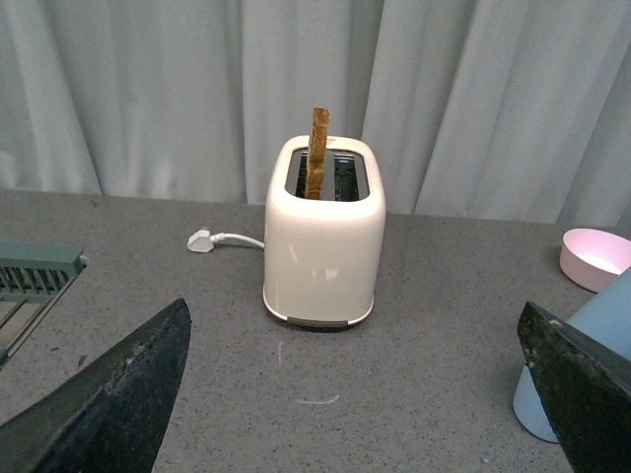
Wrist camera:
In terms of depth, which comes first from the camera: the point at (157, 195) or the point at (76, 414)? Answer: The point at (76, 414)
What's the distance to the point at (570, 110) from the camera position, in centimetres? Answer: Approximately 59.8 centimetres
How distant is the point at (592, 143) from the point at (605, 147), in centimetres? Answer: Approximately 2.5 centimetres
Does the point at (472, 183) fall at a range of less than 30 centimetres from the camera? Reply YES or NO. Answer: NO
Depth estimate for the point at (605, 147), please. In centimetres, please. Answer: Approximately 64.7 centimetres
